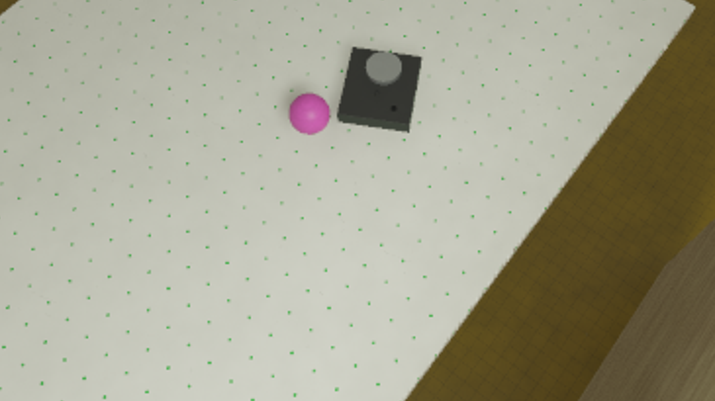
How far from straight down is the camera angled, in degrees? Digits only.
23
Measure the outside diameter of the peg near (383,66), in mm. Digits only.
49
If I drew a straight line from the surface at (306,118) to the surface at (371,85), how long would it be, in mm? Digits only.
109
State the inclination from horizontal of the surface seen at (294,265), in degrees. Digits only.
0
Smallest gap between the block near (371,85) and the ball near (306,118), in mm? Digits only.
9
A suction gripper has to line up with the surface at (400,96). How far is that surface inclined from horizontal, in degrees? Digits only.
2
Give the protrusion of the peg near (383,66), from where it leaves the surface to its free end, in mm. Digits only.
8
